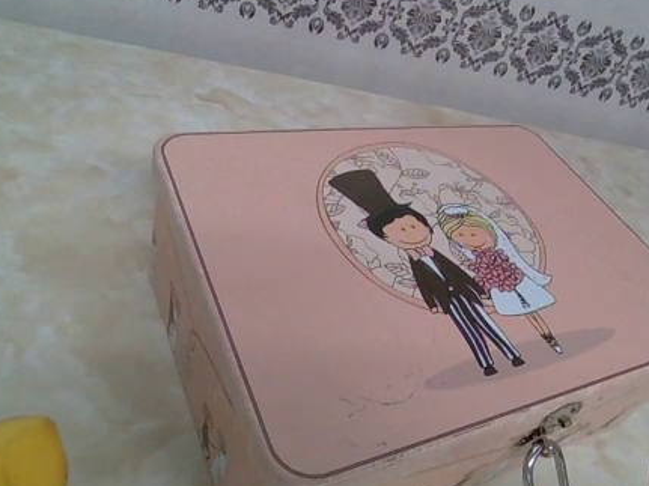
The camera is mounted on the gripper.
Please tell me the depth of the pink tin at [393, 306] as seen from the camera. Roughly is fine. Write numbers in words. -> Twenty-four centimetres
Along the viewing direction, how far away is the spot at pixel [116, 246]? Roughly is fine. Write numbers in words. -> Thirty-four centimetres
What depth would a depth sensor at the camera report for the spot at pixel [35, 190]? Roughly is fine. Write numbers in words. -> Thirty-five centimetres
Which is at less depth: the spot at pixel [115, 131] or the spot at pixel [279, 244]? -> The spot at pixel [279, 244]
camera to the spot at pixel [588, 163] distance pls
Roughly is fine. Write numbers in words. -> Fifty-five centimetres
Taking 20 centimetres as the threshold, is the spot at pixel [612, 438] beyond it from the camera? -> Yes
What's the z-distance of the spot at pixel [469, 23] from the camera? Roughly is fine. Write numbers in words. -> Fifty-two centimetres
